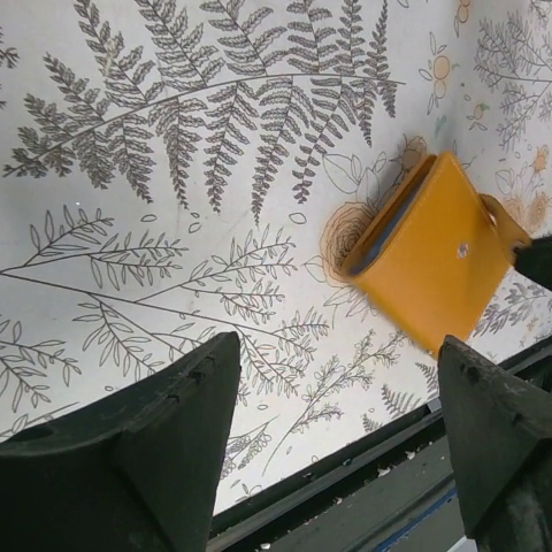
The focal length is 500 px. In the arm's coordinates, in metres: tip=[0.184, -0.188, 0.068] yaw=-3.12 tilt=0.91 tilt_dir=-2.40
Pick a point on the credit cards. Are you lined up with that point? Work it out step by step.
Credit cards: at (389, 228)
Going straight down, the gripper lands at: (229, 294)
Offset right in the image ≈ 0.079 m
Offset up in the image ≈ 0.015 m
Image right, in the arm's axes = (cos(yaw), sin(yaw)) = (cos(-3.12), sin(-3.12)) = (-1.000, -0.022)
Image up, in the arm's axes = (-sin(yaw), cos(yaw)) = (0.022, -1.000)
Move = offset right * image right + offset up * image up = 0.079 * (-1.000, -0.022) + 0.015 * (0.022, -1.000) = (-0.079, -0.017) m
Target = tip + move = (0.184, -0.188) + (-0.079, -0.017) = (0.105, -0.205) m
Distance to move = sqrt((-0.079)^2 + (-0.017)^2) = 0.081 m
Lined up (within 0.02 m)? 0.081 >= 0.02, so no
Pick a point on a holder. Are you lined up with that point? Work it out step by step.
Holder: at (434, 259)
Going straight down, the gripper lands at: (229, 294)
Offset right in the image ≈ 0.104 m
Offset up in the image ≈ -0.003 m
Image right, in the arm's axes = (cos(yaw), sin(yaw)) = (cos(-3.12), sin(-3.12)) = (-1.000, -0.022)
Image up, in the arm's axes = (-sin(yaw), cos(yaw)) = (0.022, -1.000)
Move = offset right * image right + offset up * image up = 0.104 * (-1.000, -0.022) + (-0.003) * (0.022, -1.000) = (-0.104, 0.001) m
Target = tip + move = (0.184, -0.188) + (-0.104, 0.001) = (0.080, -0.187) m
Distance to move = sqrt((-0.104)^2 + 0.001^2) = 0.104 m
Lined up (within 0.02 m)? 0.104 >= 0.02, so no
